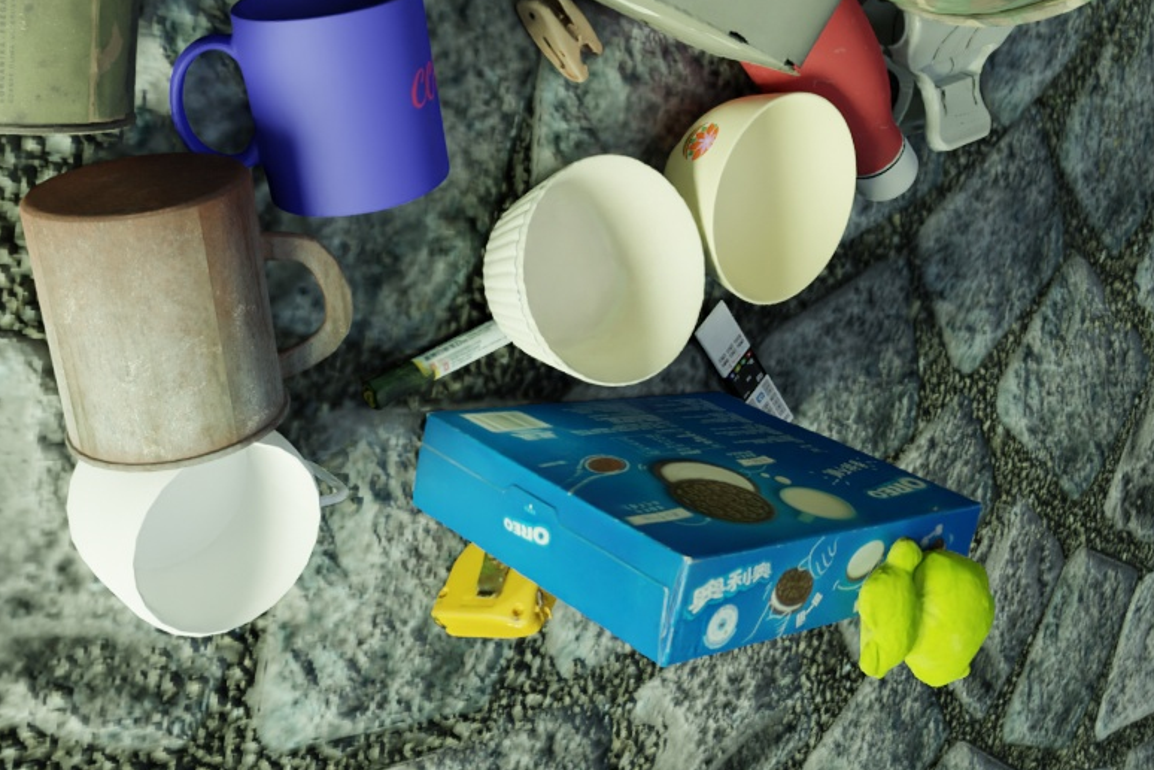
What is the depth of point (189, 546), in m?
0.568
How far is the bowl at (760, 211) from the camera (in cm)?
77.1
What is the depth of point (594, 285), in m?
0.670
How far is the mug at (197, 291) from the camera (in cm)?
55.4
